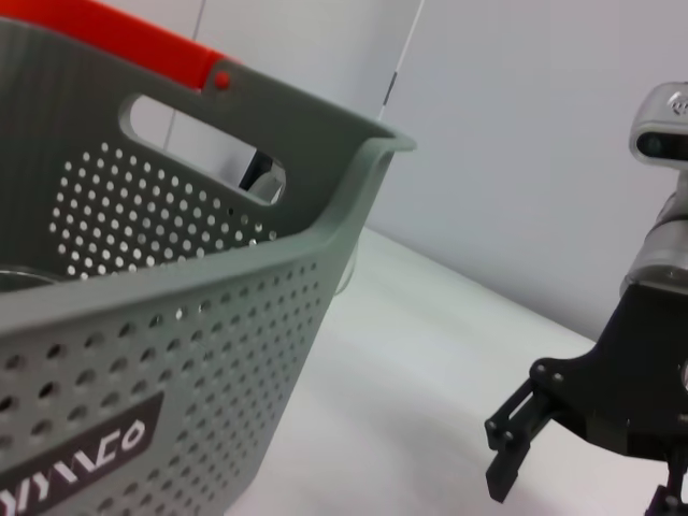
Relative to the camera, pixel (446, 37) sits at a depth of 33 inches.
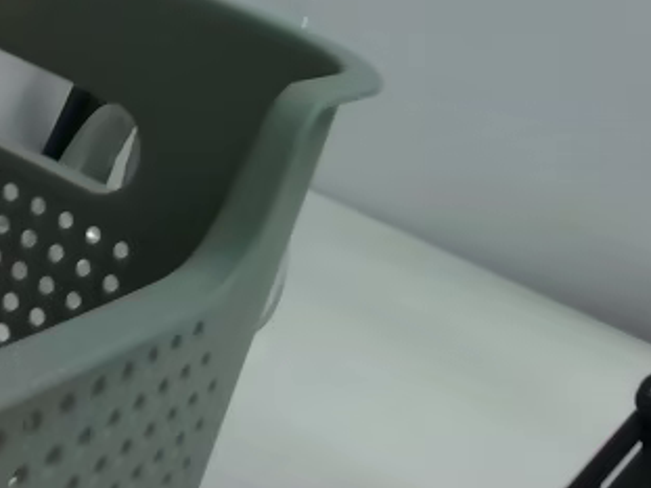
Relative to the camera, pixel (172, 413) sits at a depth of 10 inches.
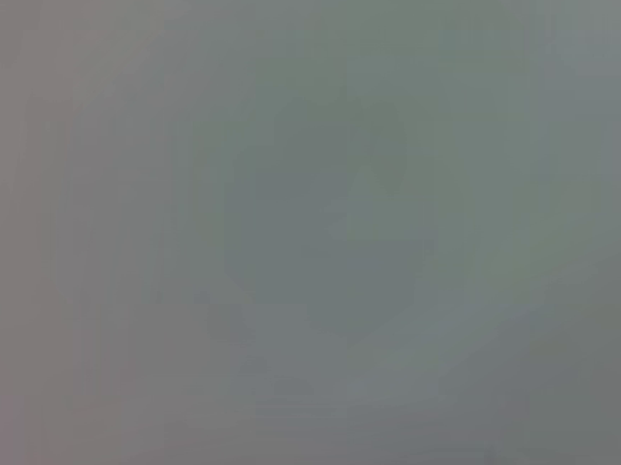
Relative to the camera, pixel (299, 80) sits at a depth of 7 inches.
